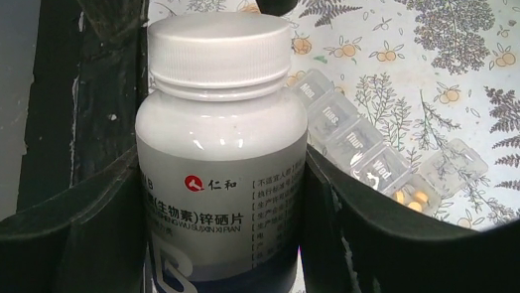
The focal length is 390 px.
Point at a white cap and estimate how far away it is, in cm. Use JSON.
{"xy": [198, 50], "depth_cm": 9.1}
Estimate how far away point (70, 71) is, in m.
0.41
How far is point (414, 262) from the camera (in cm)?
5.1
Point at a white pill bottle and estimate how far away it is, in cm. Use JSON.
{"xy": [220, 126], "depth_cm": 9.5}
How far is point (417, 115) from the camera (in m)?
0.33
